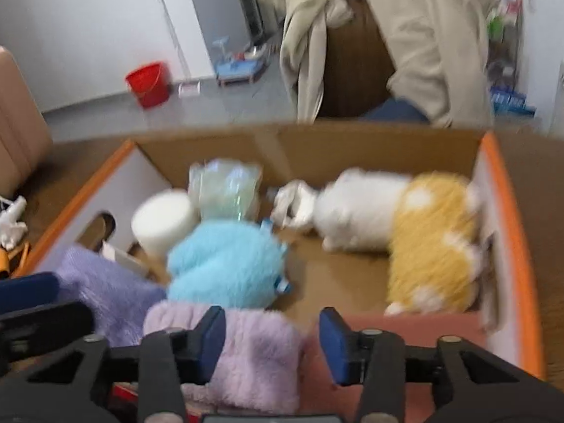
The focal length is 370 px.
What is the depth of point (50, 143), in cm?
53.4
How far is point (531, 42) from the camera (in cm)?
110.9
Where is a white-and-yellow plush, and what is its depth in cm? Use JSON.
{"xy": [433, 247], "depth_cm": 20.3}
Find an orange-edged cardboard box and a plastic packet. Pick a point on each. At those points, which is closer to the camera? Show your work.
Orange-edged cardboard box: pixel (514, 218), depth ≈ 17.6 cm
Plastic packet: pixel (226, 189), depth ≈ 28.8 cm
Comparison: 17.6 < 28.8
Closer: orange-edged cardboard box
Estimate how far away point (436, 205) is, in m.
0.216
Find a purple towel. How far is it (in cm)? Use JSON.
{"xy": [105, 292], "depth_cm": 23.6}
